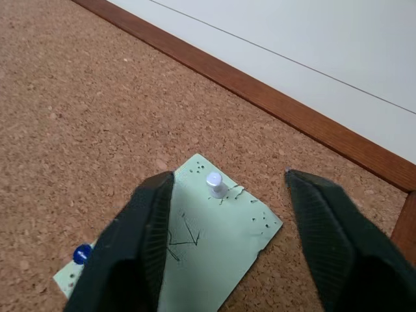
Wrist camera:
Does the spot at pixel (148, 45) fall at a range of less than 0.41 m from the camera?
Yes
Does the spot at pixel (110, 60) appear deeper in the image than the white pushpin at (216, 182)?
Yes
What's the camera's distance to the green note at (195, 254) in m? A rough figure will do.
Around 0.10 m
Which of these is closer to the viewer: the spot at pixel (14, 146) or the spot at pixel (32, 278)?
The spot at pixel (32, 278)
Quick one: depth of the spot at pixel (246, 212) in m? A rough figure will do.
Around 0.11 m
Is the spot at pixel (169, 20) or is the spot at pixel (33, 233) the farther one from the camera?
The spot at pixel (169, 20)
